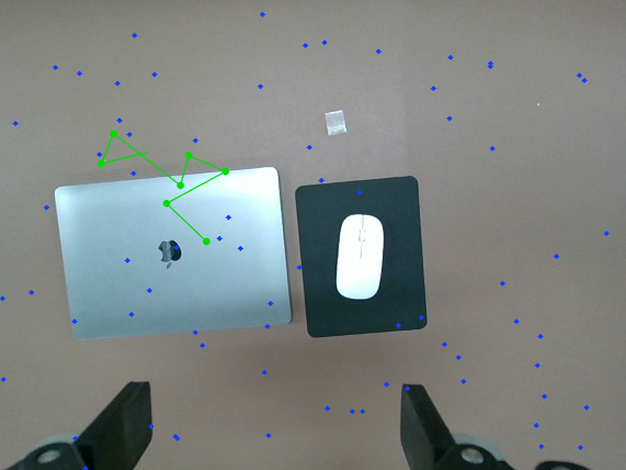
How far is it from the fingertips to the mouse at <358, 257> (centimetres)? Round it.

approx 40 cm

